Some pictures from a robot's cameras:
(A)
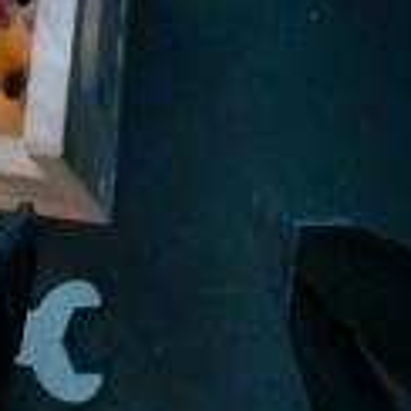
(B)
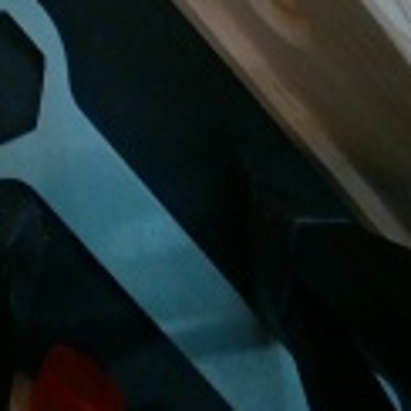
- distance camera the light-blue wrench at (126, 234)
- It's roughly 5.6 inches from the lens.
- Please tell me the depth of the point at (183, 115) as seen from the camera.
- It's about 5.7 inches away.
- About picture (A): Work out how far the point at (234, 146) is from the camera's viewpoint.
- That's 10.8 inches.
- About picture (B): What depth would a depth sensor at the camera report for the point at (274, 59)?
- That's 5.1 inches.
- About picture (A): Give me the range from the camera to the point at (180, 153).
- The depth is 10.7 inches.
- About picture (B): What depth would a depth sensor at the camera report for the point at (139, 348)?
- Around 6.0 inches.
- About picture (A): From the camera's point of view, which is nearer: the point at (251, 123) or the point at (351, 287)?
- The point at (351, 287) is closer.
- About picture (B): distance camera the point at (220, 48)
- Around 5.5 inches.
